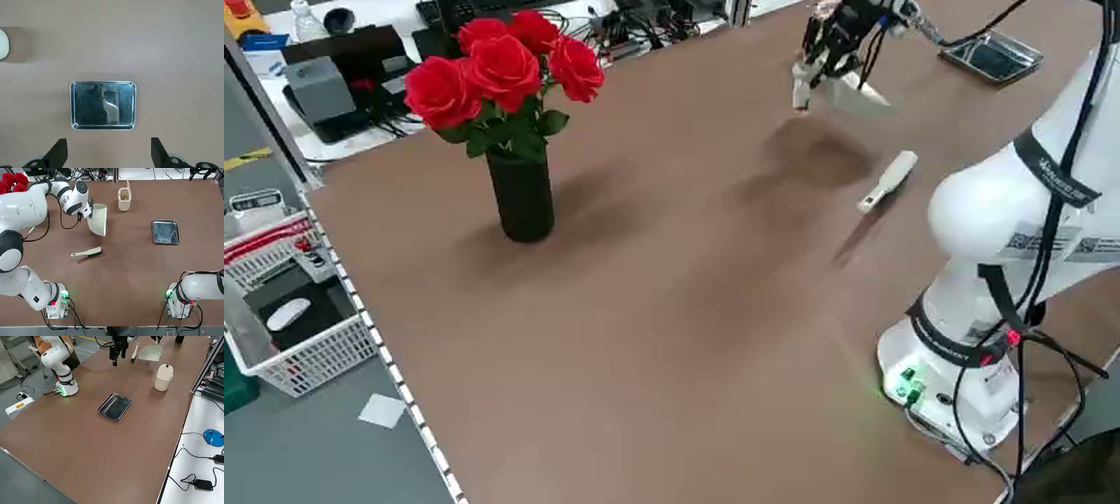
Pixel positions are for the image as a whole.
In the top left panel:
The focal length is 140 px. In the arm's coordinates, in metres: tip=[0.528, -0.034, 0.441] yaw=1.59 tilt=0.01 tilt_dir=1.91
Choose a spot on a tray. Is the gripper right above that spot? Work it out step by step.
Tray: at (103, 105)
Going straight down, the gripper lands at: (115, 90)
Offset right in the image ~ -0.051 m
Offset up in the image ~ -0.063 m
Image right, in the arm's axes = (cos(yaw), sin(yaw)) = (cos(1.59), sin(1.59)) = (-0.019, 1.000)
Image up, in the arm's axes = (-sin(yaw), cos(yaw)) = (-1.000, -0.019)
Move = offset right * image right + offset up * image up = -0.051 * (-0.019, 1.000) + (-0.063) * (-1.000, -0.019) = (0.064, -0.050) m
Target = tip + move = (0.528, -0.034) + (0.064, -0.050) = (0.592, -0.084) m
Distance to move = sqrt(0.064**2 + (-0.050)**2) = 0.081 m
Lined up (within 0.02 m)? 0.081 >= 0.02, so no
